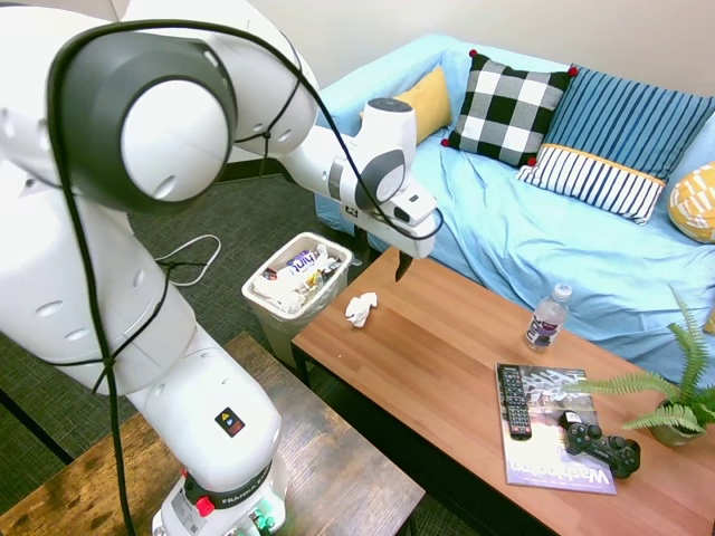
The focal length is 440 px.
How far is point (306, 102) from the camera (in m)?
0.41
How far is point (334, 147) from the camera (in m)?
0.61
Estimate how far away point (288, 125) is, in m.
0.41
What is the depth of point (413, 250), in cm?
75.9
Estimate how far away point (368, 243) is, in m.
0.87
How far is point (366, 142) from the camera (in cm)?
60.7
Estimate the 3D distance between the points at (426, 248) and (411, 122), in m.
0.21
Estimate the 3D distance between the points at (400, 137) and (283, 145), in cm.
26.0
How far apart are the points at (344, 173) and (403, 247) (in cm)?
21.9
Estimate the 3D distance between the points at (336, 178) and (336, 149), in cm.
4.1
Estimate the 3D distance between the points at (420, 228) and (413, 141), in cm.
13.9
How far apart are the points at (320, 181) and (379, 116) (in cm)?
12.3
